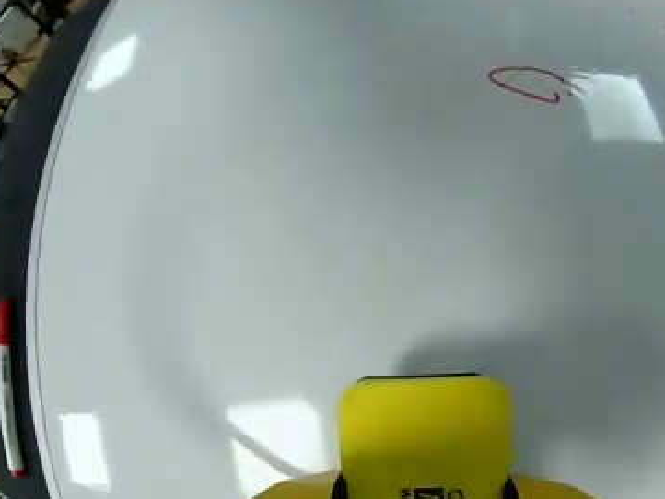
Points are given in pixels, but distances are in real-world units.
how far apart the spot at pixel (588, 137) and the spot at pixel (501, 54)
Round it. Reply in plain English.

Close to 0.07 m.

distance camera the spot at pixel (507, 56)
Round it. Reply in plain English.

That's 0.18 m.

0.08 m — is the spot at pixel (588, 137) closer than that to the camera? Yes or no?

no

What's farther from the viewpoint: the spot at pixel (529, 398) or the spot at pixel (277, 290)? Reply in plain English.

It would be the spot at pixel (277, 290).

If you stretched a string from the spot at pixel (361, 409) straight to the spot at pixel (277, 290), how long would it be? Round it. Reply in plain English.

Close to 0.09 m.

Checking: how far is the spot at pixel (256, 137) from my camera right now? Round it. Reply in plain English.

It's 0.20 m away.

